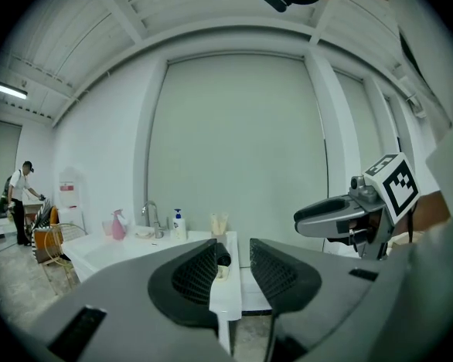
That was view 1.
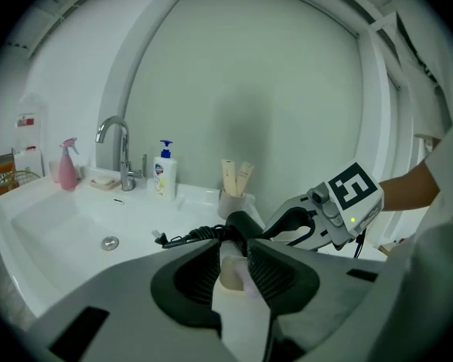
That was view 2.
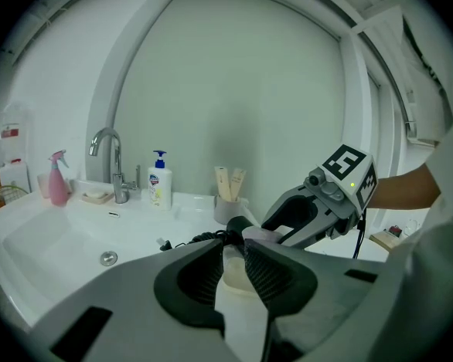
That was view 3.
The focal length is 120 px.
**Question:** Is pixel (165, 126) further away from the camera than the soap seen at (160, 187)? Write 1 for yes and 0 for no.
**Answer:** 1

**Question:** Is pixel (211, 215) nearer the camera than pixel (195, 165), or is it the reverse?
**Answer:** pixel (211, 215)

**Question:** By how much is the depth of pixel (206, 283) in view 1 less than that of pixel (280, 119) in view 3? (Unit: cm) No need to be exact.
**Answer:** 50 cm

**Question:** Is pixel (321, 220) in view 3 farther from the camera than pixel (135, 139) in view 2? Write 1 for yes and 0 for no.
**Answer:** 0

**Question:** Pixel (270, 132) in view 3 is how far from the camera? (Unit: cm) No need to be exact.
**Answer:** roughly 60 cm

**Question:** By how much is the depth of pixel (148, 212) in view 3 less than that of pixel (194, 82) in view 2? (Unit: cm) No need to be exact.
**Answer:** 9 cm

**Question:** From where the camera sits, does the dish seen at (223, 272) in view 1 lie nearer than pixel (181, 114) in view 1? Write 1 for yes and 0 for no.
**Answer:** 1

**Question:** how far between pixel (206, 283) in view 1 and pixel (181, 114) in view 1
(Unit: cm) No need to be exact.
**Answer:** roughly 117 cm

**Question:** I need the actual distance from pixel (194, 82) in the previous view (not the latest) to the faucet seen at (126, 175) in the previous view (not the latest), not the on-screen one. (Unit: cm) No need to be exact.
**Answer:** roughly 52 cm

